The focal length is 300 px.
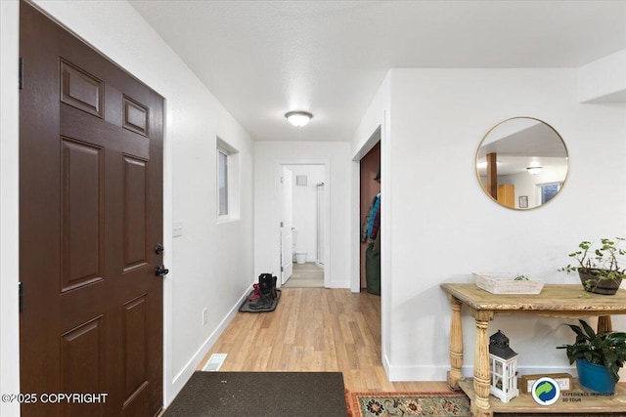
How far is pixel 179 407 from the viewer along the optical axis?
1882 millimetres

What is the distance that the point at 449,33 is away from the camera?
5.73 feet

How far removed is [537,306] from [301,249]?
5393 millimetres

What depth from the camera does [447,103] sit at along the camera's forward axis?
218cm

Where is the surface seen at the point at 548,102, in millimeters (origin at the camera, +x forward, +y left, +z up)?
(2168, -1715, 777)

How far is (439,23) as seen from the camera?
165 cm

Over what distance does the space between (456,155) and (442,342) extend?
137 centimetres

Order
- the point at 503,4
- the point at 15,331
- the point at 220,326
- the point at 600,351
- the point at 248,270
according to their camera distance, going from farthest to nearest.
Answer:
the point at 248,270, the point at 220,326, the point at 600,351, the point at 503,4, the point at 15,331

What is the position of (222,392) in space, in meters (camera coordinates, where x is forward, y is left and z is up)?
(2.04, 0.62, -1.26)

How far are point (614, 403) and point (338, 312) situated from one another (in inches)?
93.7

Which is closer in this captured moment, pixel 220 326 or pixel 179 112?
pixel 179 112

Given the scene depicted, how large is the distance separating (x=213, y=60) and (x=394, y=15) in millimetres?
1224

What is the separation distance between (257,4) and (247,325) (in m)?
2.90

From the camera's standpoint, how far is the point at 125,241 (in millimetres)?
1509

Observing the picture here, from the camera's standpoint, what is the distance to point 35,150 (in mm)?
1021

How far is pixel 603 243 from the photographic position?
1.93m

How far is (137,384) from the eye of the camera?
161 cm

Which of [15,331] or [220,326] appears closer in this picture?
[15,331]

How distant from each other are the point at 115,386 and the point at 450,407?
1.92 m

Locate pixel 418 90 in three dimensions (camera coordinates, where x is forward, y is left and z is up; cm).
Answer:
(218, -77, 87)

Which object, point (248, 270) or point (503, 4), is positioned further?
point (248, 270)

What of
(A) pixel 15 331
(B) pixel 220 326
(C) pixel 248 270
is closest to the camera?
(A) pixel 15 331

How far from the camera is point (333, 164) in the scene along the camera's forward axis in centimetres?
465
